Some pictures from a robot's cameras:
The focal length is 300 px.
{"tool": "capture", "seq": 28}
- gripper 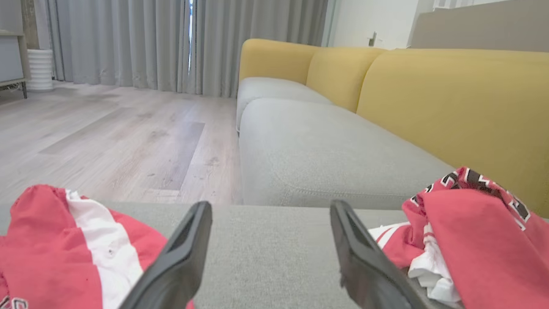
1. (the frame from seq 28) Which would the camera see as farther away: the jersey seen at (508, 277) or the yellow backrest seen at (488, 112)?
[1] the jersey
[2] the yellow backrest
2
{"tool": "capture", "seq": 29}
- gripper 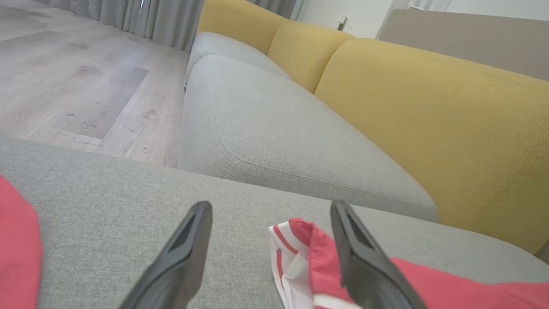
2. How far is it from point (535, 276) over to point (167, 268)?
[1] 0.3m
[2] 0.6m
2
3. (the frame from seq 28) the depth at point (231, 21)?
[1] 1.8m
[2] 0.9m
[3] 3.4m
3
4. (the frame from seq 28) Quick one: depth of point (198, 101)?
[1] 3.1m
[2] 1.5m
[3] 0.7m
1
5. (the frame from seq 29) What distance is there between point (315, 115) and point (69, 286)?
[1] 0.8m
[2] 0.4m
1
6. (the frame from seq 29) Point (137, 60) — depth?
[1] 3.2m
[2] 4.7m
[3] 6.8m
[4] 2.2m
4
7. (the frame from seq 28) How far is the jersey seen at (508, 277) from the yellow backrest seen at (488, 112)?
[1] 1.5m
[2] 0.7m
2
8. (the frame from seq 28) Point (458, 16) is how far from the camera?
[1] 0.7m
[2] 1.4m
2
